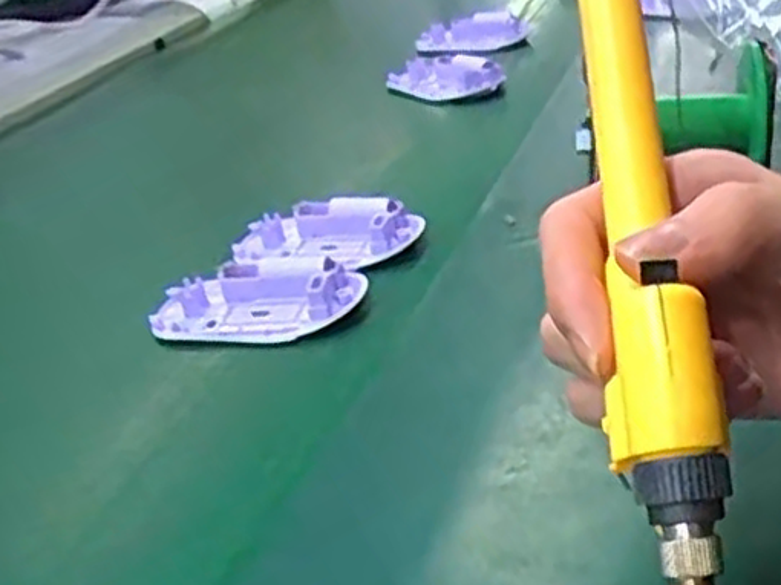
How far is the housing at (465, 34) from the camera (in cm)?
83.3
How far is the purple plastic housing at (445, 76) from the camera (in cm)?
73.8
